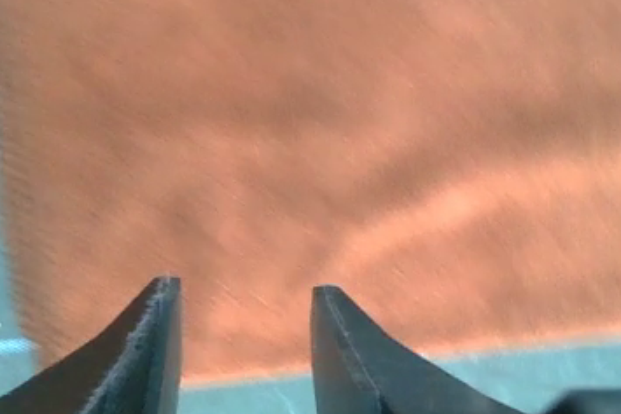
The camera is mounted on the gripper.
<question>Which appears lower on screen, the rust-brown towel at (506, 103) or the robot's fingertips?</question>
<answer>The robot's fingertips.</answer>
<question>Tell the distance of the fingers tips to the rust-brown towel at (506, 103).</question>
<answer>Around 10.5 cm.</answer>
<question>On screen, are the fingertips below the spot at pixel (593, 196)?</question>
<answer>Yes.</answer>
